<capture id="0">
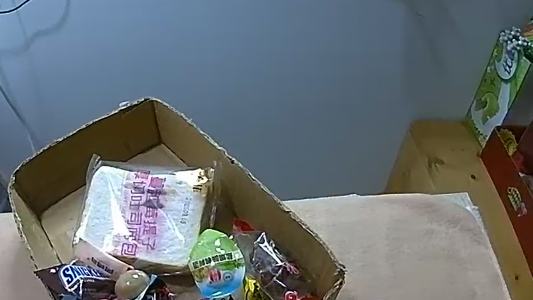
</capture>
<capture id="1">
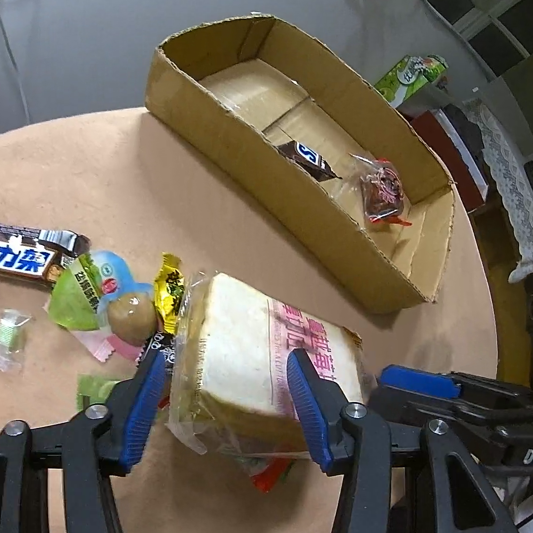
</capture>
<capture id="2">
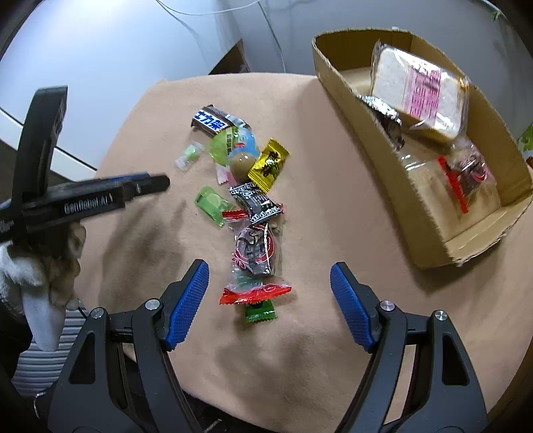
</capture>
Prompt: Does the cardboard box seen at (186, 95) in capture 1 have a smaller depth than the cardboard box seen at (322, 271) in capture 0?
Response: Yes.

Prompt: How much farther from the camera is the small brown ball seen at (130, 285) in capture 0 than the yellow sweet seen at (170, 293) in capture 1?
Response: 5.1 inches.

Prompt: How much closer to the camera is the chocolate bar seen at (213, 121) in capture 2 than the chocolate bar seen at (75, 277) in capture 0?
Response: 2.2 inches.

